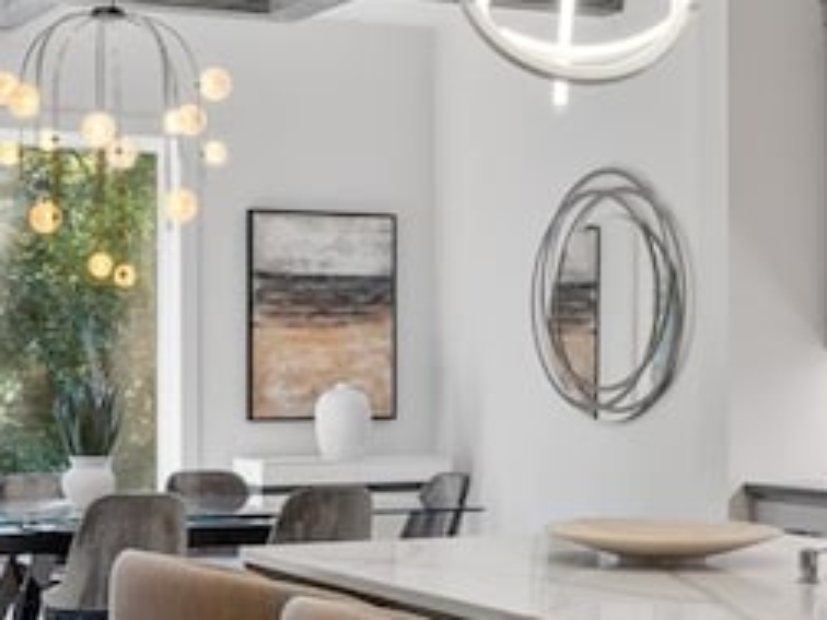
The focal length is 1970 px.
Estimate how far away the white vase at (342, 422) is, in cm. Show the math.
Edges: (342, 382), (342, 461)
Physical span ~ 35.3 cm
Span in the image = 461 - 382 = 79 px
Distance = focal length * physical span / span in the image = 1970 * 35.3 / 79 = 880.3 cm
